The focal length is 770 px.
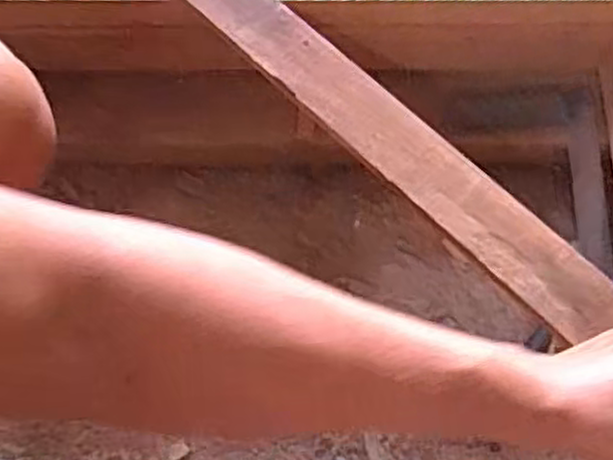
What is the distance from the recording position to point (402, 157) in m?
0.558

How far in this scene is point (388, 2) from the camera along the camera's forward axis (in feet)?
2.051

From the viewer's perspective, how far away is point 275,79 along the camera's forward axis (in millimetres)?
588

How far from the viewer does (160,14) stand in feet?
2.132

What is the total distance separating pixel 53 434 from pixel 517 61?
0.520 metres

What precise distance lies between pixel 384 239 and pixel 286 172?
114mm

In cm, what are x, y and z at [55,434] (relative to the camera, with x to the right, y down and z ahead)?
(-20.8, 16.9, 67.9)

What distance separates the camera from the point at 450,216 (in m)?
0.542

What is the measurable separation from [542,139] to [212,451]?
404mm

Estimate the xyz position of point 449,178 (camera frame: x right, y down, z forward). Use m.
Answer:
(0.105, -0.038, 0.552)

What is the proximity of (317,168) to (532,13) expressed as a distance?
0.795ft

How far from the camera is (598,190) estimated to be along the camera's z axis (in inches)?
27.51

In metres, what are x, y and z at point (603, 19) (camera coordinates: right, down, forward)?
(0.255, -0.181, 0.633)

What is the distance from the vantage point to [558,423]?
1.280 ft

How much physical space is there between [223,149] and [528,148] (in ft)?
0.954

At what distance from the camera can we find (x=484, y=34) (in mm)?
660

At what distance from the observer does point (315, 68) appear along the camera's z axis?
592 mm
